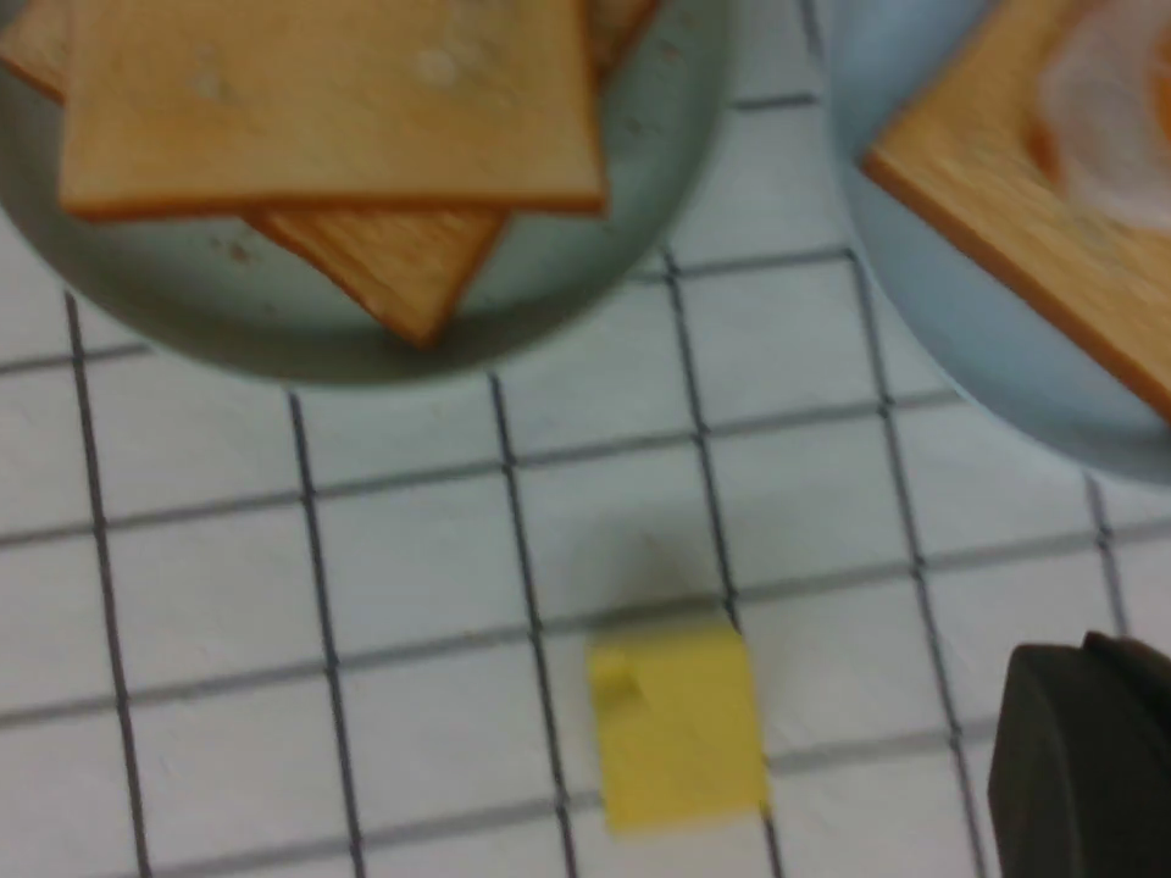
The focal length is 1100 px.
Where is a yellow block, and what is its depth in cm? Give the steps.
Pixel: (673, 699)
Endpoints: (665, 634), (689, 821)
Apparent span = √((689 - 665)² + (821 - 634)²) = 189 px
Actual span ≈ 3.8 cm
Distance = focal length × actual span / apparent span = 1100 × 3.8 / 189 = 22.1 cm
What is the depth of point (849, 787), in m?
0.264
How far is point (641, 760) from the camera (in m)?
0.227
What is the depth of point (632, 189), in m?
0.272
